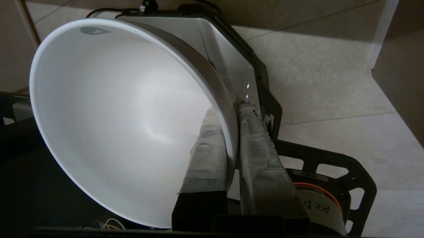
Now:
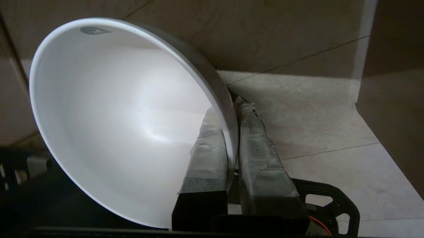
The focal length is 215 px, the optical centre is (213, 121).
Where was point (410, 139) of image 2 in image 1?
out of view
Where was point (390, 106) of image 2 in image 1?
[411, 66]
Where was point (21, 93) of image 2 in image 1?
[27, 39]
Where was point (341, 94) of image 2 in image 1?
[357, 59]
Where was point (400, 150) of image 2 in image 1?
[414, 110]
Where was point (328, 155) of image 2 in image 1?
[334, 123]
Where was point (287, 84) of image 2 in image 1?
[302, 44]
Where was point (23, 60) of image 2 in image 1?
[27, 3]
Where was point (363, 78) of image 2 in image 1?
[384, 42]
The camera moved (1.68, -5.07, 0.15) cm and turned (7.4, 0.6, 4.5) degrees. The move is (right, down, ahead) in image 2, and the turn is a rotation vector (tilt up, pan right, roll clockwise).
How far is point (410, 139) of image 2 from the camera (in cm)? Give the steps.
Match in image 1: out of view, so can't triangulate
Depth ≈ 35.5 cm
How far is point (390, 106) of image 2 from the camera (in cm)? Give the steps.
Match in image 1: (411, 66)
Lens distortion: small
With the camera's turn undone = (411, 66) rotated by (-7.4, -0.6, -4.5) degrees = (398, 81)
Shift in y = 81 - 106 = -25 px
Pixels from centre = 81 - 121 = -40 px
Depth = (focal length * move down - pixels from centre * move ahead) / shift = (215 * (-5.07) - (-40) * 0.15) / (-25) = (-1090.05 - (-6)) / (-25) = -1084.05 / (-25) = 43.4 cm
